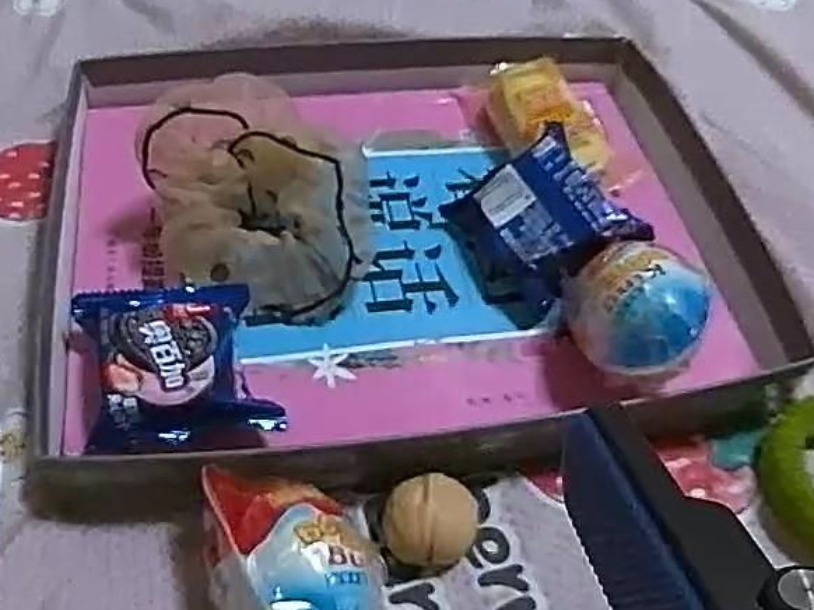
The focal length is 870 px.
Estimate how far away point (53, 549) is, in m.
0.27
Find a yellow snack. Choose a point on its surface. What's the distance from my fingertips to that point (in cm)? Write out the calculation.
Where the fingertips would meet: pixel (286, 406), depth: about 13.1 cm
Yellow snack: pixel (541, 107), depth: about 40.8 cm
Ahead = object depth - fingertip depth = 40.8 - 13.1 = 27.7 cm
Right of the fingertips: about 12.4 cm
Down from the fingertips: about -7.1 cm
Total distance = sqrt(ahead^2 + right^2 + down^2) = sqrt(27.7^2 + 12.4^2 + (-7.1)^2) = 31.2 cm
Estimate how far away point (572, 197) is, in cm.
35.3
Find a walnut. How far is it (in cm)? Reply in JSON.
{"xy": [430, 519], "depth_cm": 27.1}
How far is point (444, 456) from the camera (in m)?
0.29
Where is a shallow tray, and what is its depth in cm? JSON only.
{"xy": [723, 204], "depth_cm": 37.6}
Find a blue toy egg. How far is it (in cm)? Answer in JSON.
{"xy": [646, 316], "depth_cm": 28.9}
